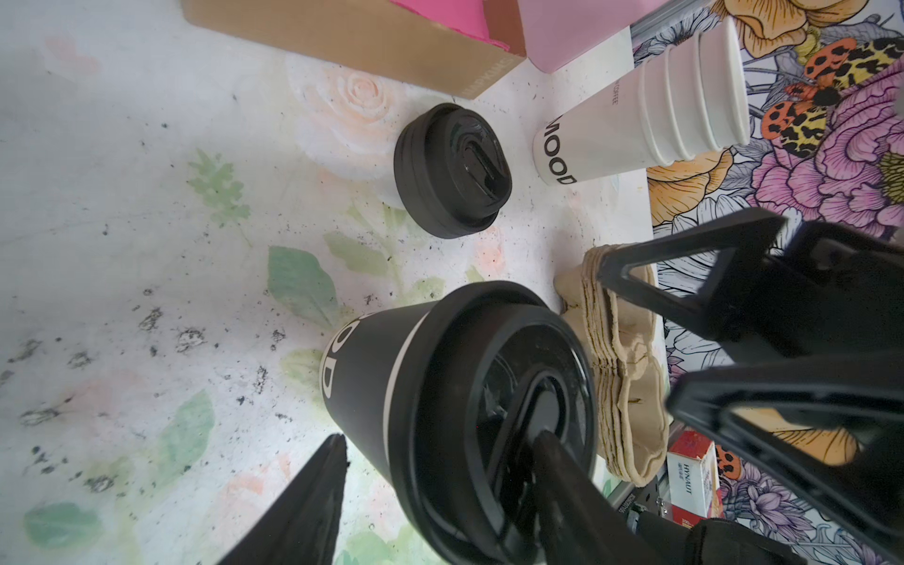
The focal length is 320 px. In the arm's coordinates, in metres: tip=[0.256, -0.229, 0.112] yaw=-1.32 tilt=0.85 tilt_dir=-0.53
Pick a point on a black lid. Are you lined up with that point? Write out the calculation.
Black lid: pixel (453, 177)
Where the gripper would land if lowered straight down: (442, 453)
Error right in the picture ≈ 0.067 m
Error up in the picture ≈ 0.118 m
Picture right, in the arm's axes = (cos(yaw), sin(yaw)) = (cos(-1.32), sin(-1.32)) = (0.248, -0.969)
Picture up, in the arm's axes = (-sin(yaw), cos(yaw)) = (0.969, 0.248)
Move = error right × picture right + error up × picture up = 0.067 × (0.248, -0.969) + 0.118 × (0.969, 0.248) = (0.131, -0.036) m
Goal = tip + move = (0.256, -0.229) + (0.131, -0.036) = (0.387, -0.265) m
Distance to move = √(0.131² + (-0.036)²) = 0.136 m
Lined up (within 0.02 m)? 0.136 ≥ 0.02, so no
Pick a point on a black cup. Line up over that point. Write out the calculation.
Black cup: pixel (447, 379)
Where the gripper would land if lowered straight down: (442, 453)
Error right in the picture ≈ -0.006 m
Error up in the picture ≈ 0.022 m
Picture right, in the arm's axes = (cos(yaw), sin(yaw)) = (cos(-1.32), sin(-1.32)) = (0.248, -0.969)
Picture up, in the arm's axes = (-sin(yaw), cos(yaw)) = (0.969, 0.248)
Move = error right × picture right + error up × picture up = -0.006 × (0.248, -0.969) + 0.022 × (0.969, 0.248) = (0.020, 0.011) m
Goal = tip + move = (0.256, -0.229) + (0.020, 0.011) = (0.276, -0.218) m
Distance to move = √(0.020² + 0.011²) = 0.023 m
Lined up already (within 0.02 m)? 0.023 ≥ 0.02, so no
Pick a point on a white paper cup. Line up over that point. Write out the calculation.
White paper cup: pixel (720, 48)
Where the gripper would land if lowered straight down: (442, 453)
Error right in the picture ≈ 0.218 m
Error up in the picture ≈ 0.206 m
Picture right, in the arm's axes = (cos(yaw), sin(yaw)) = (cos(-1.32), sin(-1.32)) = (0.248, -0.969)
Picture up, in the arm's axes = (-sin(yaw), cos(yaw)) = (0.969, 0.248)
Move = error right × picture right + error up × picture up = 0.218 × (0.248, -0.969) + 0.206 × (0.969, 0.248) = (0.254, -0.160) m
Goal = tip + move = (0.256, -0.229) + (0.254, -0.160) = (0.510, -0.389) m
Distance to move = √(0.254² + (-0.160)²) = 0.300 m
Lined up already (within 0.02 m)? 0.300 ≥ 0.02, so no
